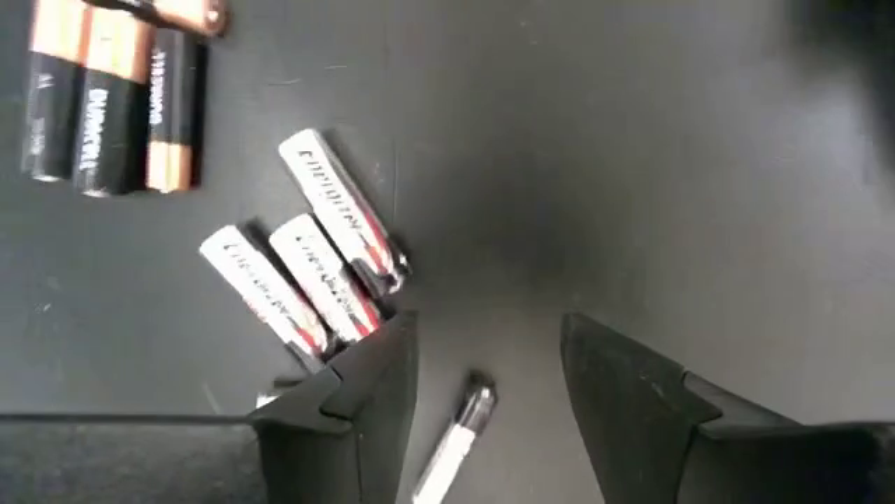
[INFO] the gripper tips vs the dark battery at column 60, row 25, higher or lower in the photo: lower
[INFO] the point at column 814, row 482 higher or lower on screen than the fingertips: lower
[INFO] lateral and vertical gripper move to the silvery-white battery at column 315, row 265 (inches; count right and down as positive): -1.9, -0.4
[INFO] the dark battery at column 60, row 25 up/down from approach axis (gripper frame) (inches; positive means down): -2.8
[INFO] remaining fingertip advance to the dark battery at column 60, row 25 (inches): 1.3
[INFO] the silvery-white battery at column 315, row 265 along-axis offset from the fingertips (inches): 0.8
